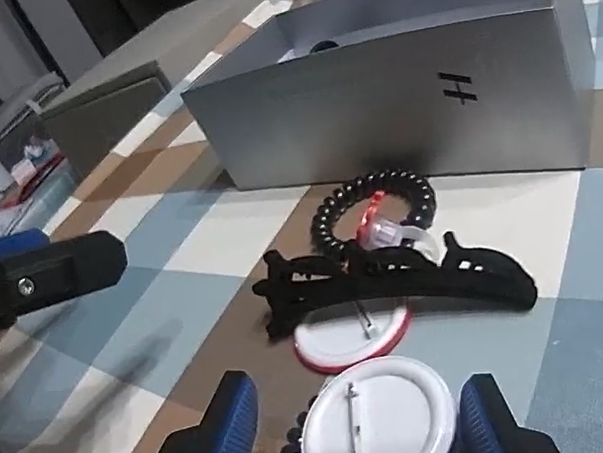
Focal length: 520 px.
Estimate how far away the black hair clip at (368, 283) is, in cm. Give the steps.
True span ≈ 8.3 cm
Endpoints: (262, 296), (520, 266)
Span in pixels = √((520 - 262)² + (296 - 266)²) = 260 px
Depth = focal length · true span / span in pixels = 520 · 8.3 / 260 = 16.6 cm
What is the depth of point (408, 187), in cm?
20.5
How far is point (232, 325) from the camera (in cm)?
19.5
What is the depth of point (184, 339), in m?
0.20
